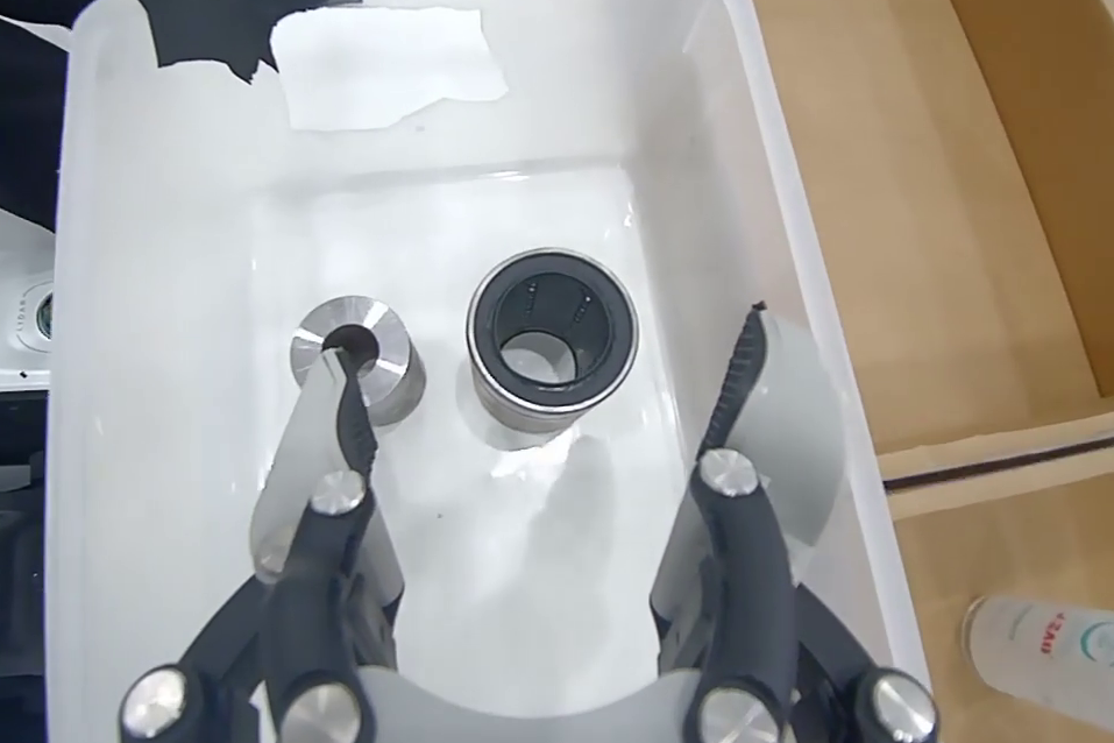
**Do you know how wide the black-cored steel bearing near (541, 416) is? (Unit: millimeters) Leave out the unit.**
53

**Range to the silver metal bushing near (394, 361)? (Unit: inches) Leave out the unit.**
7.0

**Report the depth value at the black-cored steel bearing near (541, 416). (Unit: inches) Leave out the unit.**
6.7

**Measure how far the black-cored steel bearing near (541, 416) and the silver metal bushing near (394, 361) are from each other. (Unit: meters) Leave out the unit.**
0.050

